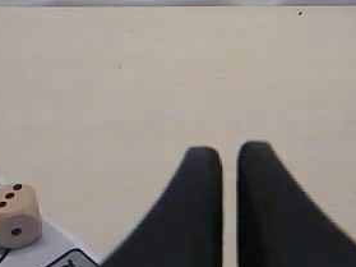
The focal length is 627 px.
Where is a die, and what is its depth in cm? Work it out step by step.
Location: (16, 215)
Edge pixels: (9, 186), (18, 248)
Apparent size = sqrt((18 - 9)**2 + (248 - 186)**2) = 63 px
True size ~ 3.8 cm
Depth = focal length * true size / apparent size = 627 * 3.8 / 63 = 37.8 cm
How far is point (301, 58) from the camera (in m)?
0.617
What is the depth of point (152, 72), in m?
0.589
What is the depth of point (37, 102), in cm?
54.1
